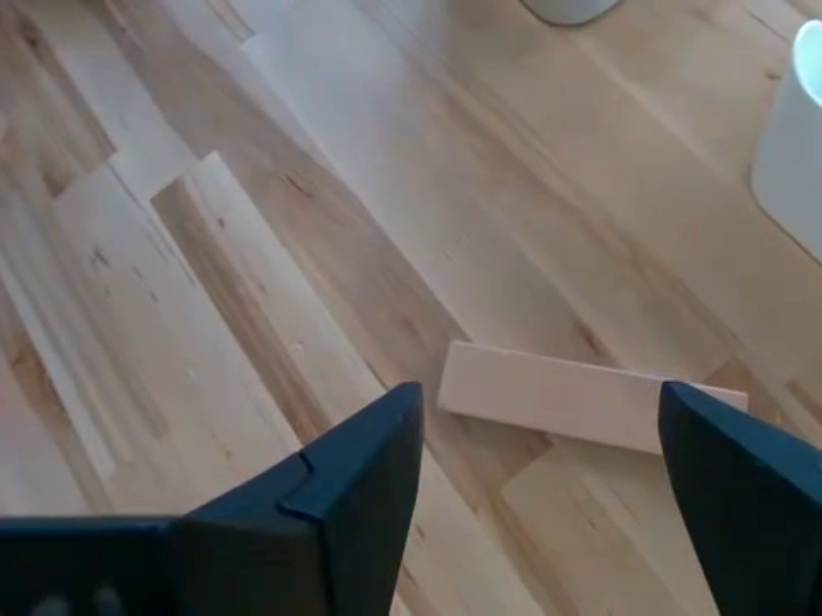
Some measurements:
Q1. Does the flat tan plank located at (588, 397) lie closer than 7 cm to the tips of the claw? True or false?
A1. false

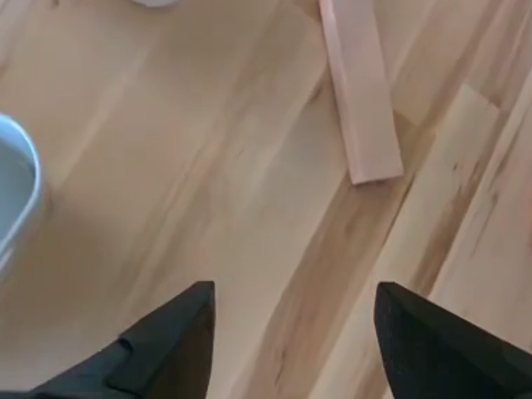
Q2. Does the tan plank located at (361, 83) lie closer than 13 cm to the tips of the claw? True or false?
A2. false

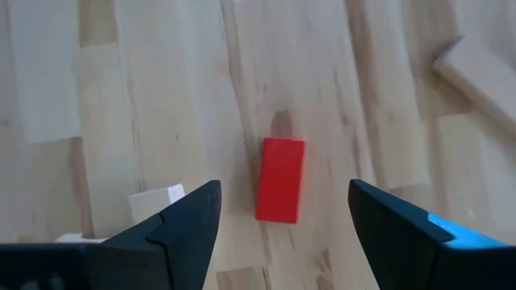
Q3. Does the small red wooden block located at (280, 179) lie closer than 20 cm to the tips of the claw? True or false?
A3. true

